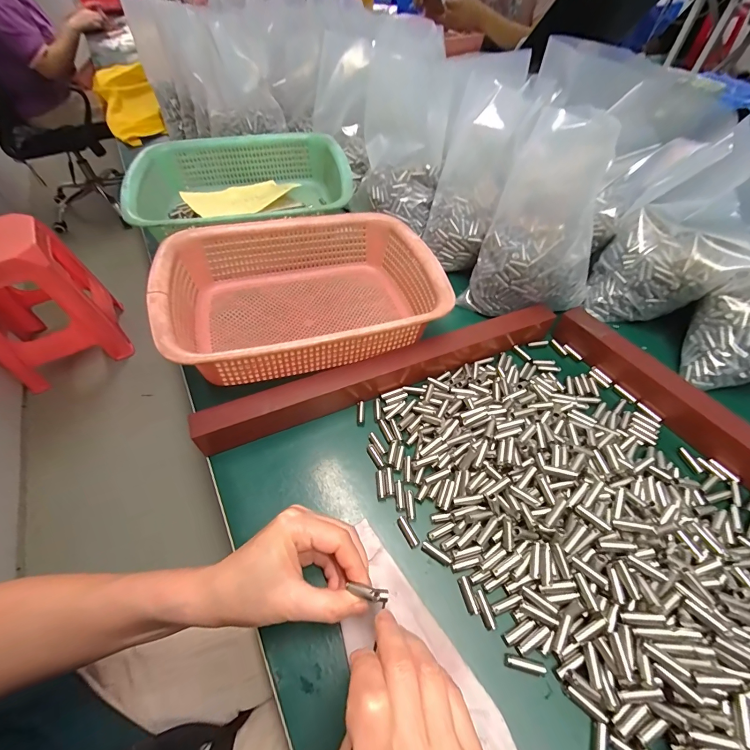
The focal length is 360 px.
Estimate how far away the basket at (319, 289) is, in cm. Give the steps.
Opposite edges: (147, 313), (450, 283)
Real span ≈ 35.2 cm
Span in the image = √((450 − 147)² + (313 − 283)²) = 304 px
Depth = focal length × real span / span in the image = 360 × 35.2 / 304 = 41.7 cm
